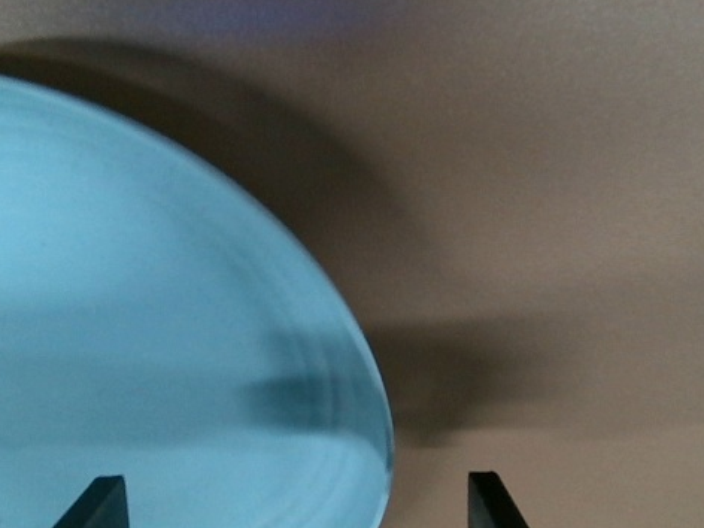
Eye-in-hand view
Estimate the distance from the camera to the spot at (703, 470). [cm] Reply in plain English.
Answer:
Measured from the camera, the spot at (703, 470) is 18.4 centimetres away.
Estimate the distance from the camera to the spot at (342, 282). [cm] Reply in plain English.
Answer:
Measured from the camera, the spot at (342, 282) is 15.8 centimetres away.
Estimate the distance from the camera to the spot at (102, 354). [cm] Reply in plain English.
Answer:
Measured from the camera, the spot at (102, 354) is 17.1 centimetres away.
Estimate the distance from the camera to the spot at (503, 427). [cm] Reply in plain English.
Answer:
Measured from the camera, the spot at (503, 427) is 18.0 centimetres away.
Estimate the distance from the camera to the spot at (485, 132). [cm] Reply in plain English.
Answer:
Measured from the camera, the spot at (485, 132) is 13.6 centimetres away.
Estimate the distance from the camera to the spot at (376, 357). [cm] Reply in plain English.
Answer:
Measured from the camera, the spot at (376, 357) is 17.0 centimetres away.
